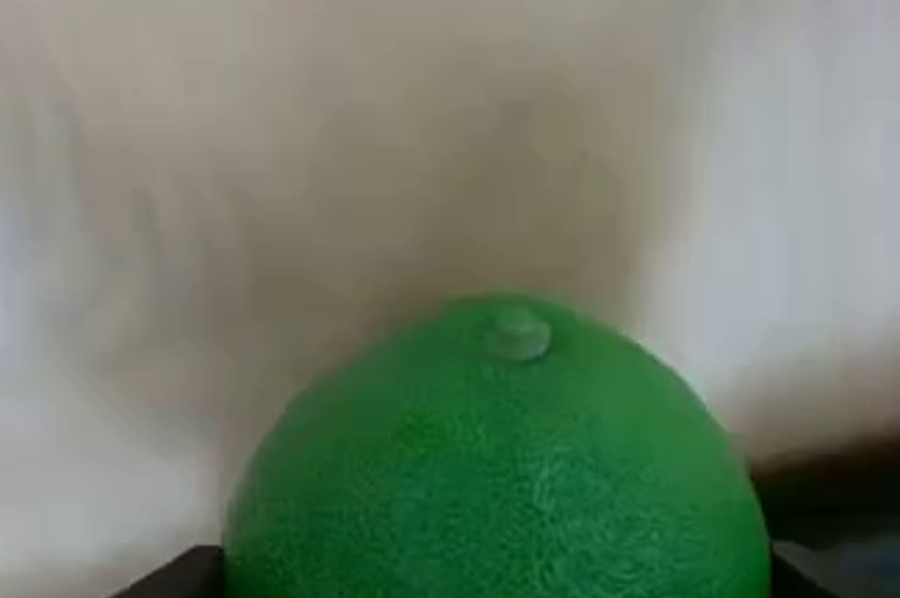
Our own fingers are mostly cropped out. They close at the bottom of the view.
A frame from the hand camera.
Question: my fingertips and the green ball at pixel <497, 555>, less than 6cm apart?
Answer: yes

